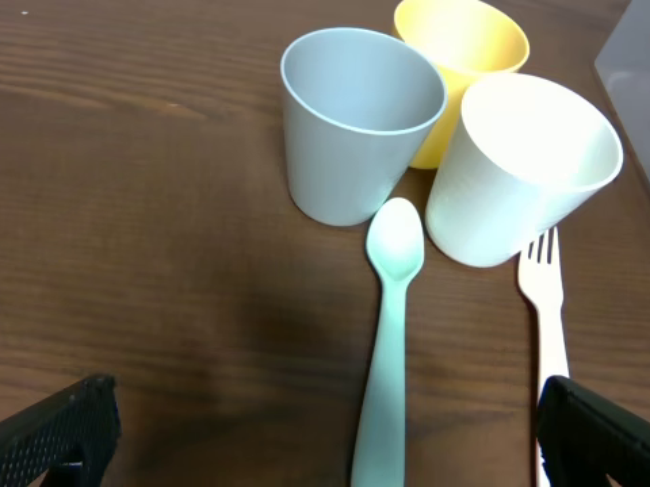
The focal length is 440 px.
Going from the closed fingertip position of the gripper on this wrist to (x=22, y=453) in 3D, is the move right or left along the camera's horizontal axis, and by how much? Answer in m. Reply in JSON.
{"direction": "left", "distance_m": 0.046}

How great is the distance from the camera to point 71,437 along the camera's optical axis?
8.0 cm

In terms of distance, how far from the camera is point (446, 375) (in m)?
0.215

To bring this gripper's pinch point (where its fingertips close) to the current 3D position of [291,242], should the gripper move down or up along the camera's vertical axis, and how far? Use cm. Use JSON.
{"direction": "up", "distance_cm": 3.4}

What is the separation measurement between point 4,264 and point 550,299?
0.940 ft

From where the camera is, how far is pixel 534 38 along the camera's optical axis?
41.2 cm

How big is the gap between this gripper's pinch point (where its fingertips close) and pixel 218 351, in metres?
0.121

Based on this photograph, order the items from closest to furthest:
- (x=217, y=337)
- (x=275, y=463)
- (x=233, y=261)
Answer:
(x=275, y=463) → (x=217, y=337) → (x=233, y=261)

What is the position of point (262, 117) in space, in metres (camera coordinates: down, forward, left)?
(-0.086, 0.297, 0.043)

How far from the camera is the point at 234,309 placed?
0.715 ft

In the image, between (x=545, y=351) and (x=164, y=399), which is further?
(x=545, y=351)

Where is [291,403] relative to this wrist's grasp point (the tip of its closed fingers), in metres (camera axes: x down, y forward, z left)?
(0.038, 0.101, 0.013)

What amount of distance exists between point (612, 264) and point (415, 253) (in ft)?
0.429

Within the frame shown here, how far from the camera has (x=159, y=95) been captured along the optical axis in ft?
0.968

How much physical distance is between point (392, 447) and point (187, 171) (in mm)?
187

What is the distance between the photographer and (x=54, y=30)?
1.039 ft

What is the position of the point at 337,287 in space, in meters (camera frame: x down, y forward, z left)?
(0.023, 0.233, -0.007)

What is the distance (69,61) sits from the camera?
30.1 centimetres

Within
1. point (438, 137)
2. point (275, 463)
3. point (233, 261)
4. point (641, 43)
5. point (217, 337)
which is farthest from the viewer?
point (641, 43)

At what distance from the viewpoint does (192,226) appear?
241 millimetres

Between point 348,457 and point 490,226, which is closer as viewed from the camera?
point 348,457

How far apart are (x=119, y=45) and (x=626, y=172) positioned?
1.255ft

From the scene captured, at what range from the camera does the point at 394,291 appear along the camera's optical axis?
0.753ft

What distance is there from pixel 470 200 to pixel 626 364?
12.7cm

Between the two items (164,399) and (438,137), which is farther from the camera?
(438,137)

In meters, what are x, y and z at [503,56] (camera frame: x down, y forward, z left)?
(-0.107, 0.251, -0.102)

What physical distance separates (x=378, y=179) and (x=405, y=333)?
79mm
